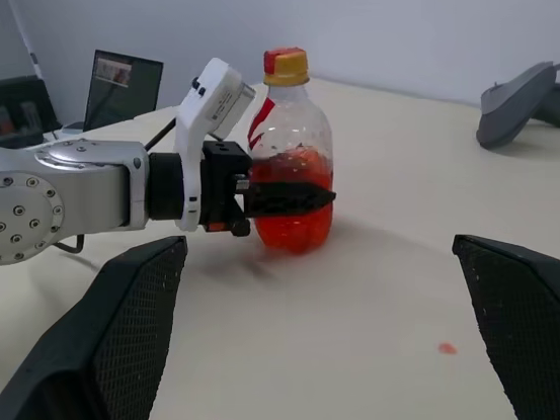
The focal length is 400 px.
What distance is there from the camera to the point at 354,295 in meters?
0.29

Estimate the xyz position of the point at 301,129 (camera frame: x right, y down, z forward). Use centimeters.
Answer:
(1.5, -5.8, 28.7)

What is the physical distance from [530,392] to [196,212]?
228mm

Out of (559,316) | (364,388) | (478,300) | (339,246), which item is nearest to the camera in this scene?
(559,316)

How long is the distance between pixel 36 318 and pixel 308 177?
0.750ft

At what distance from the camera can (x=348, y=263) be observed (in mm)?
324

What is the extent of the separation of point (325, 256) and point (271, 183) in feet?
0.27

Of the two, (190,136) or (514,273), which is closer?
(514,273)

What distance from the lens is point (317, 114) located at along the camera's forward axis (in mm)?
295

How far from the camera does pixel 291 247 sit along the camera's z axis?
1.089 feet

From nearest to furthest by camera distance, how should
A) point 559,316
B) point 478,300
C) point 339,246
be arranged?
point 559,316 → point 478,300 → point 339,246

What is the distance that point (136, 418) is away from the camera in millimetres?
69

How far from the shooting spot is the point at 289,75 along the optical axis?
0.27 meters

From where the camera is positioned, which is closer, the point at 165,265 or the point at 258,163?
the point at 165,265

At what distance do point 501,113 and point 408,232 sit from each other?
0.21m

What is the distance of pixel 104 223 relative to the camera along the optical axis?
0.834 ft

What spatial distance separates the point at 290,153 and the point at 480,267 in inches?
8.23

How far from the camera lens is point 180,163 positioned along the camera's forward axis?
0.874ft

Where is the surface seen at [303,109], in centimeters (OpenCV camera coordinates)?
(1.6, -7.2, 28.6)

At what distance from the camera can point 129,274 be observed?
7.2cm

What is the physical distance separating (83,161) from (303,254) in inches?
7.09

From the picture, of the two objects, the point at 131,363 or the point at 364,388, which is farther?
the point at 364,388

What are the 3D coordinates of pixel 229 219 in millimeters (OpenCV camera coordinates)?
(-37, 6, 292)
